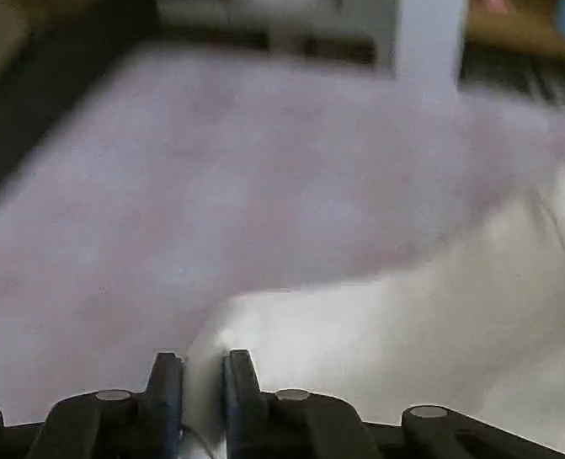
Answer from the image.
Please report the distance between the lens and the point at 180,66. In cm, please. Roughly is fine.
About 38 centimetres from the camera.

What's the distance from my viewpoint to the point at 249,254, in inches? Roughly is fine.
About 10 inches.

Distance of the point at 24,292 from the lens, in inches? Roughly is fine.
Its depth is about 9 inches.

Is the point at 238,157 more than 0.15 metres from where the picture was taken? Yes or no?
yes

